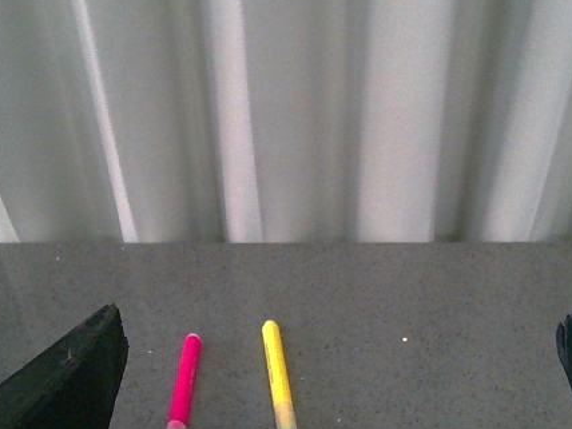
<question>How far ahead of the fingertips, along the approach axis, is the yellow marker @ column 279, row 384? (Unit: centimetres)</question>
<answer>23.5</answer>
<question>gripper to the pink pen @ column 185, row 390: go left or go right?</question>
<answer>left</answer>
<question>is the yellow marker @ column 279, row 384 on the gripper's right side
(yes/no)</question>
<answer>no</answer>
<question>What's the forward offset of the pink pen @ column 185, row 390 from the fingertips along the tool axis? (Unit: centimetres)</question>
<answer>22.8</answer>
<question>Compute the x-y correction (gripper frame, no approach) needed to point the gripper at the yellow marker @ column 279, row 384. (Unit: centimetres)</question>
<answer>left 1.8, down 28.5</answer>
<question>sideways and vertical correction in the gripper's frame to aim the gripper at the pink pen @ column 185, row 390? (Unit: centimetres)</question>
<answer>left 9.7, down 28.6</answer>
